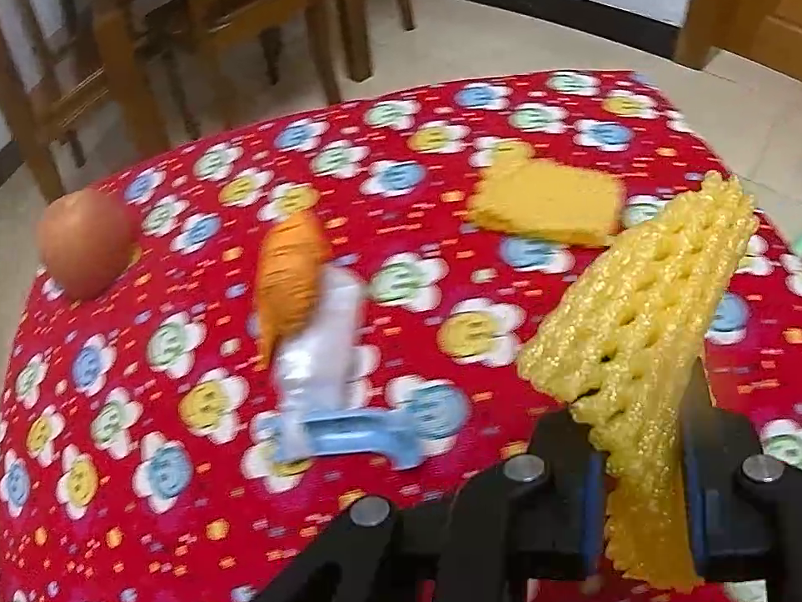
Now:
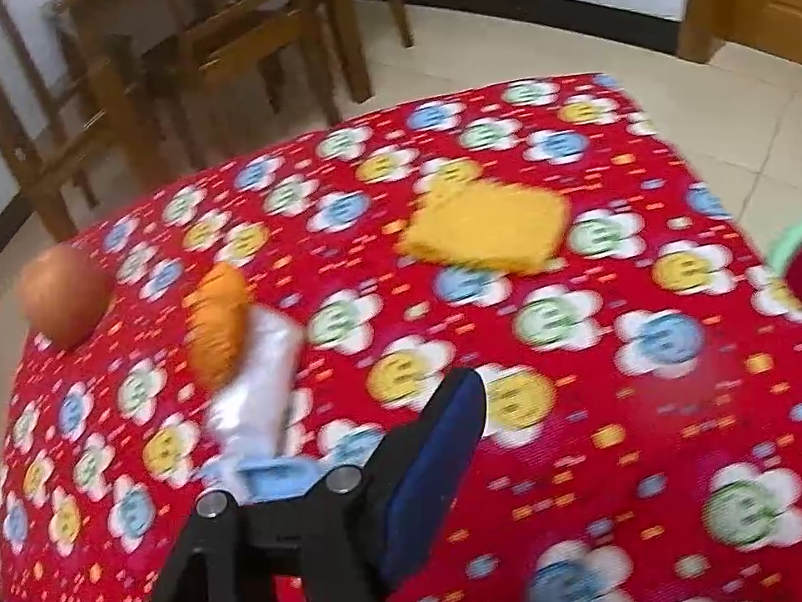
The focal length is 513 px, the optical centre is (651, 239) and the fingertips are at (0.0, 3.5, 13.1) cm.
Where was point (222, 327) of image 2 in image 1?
[303, 275]
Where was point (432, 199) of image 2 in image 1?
[494, 172]
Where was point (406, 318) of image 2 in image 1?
[474, 280]
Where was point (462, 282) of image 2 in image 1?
[527, 250]
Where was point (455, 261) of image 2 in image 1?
[519, 231]
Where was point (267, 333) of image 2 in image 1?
[334, 287]
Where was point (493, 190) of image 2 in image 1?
[553, 169]
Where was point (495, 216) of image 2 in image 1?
[557, 192]
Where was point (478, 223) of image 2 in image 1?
[541, 197]
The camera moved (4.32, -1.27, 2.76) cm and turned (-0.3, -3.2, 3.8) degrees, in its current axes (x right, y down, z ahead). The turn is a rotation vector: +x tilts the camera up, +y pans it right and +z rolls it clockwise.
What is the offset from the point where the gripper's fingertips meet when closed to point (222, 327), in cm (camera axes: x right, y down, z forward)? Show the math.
Match in image 1: (303, 275)
Lens distortion: too large to triangulate
Estimated depth ~ 14.9 cm
Right of the camera ~ -17.1 cm
Down from the camera ~ 3.5 cm
From the fingertips = (right, down, depth) - fingertips = (-17.1, 3.5, 14.9) - (0.0, 3.5, 13.1) = (-17.1, 0.0, 1.8) cm
Would closing now pinch that exact spot? no
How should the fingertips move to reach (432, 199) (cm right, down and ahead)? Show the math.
Match in image 1: (494, 172)
Lens distortion: too large to triangulate
Estimated depth ~ 26.3 cm
Right of the camera ~ -12.0 cm
Down from the camera ~ -2.2 cm
From the fingertips = (right, down, depth) - fingertips = (-12.0, -2.2, 26.3) - (0.0, 3.5, 13.1) = (-12.0, -5.7, 13.2) cm
Would closing now pinch that exact spot? no
